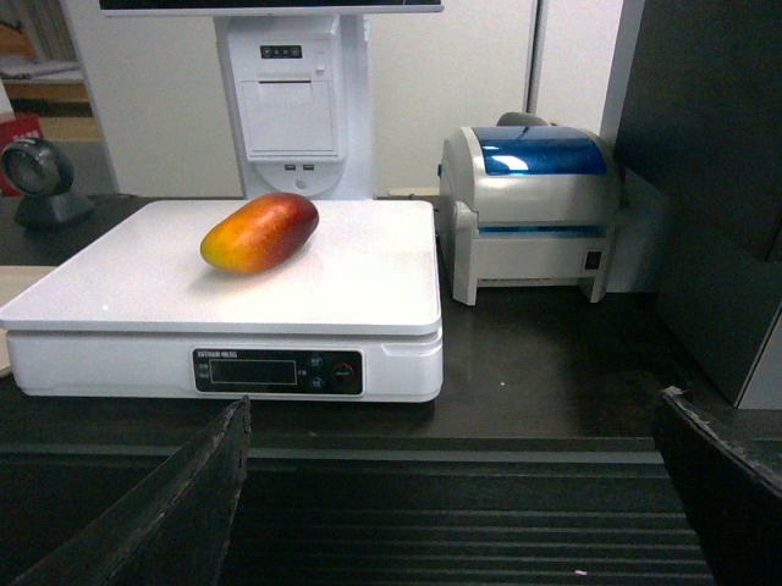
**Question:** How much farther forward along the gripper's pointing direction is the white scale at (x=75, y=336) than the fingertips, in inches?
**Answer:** Around 9.5in.

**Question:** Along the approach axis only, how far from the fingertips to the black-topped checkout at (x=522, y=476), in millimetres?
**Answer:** Around 204mm.

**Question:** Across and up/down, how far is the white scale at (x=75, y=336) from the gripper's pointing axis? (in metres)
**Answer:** 0.269m left and 0.145m down.

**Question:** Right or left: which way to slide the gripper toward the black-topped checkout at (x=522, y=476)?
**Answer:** Right.

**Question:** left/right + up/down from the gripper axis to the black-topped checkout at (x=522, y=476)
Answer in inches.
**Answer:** 3.4in right and 10.1in down.

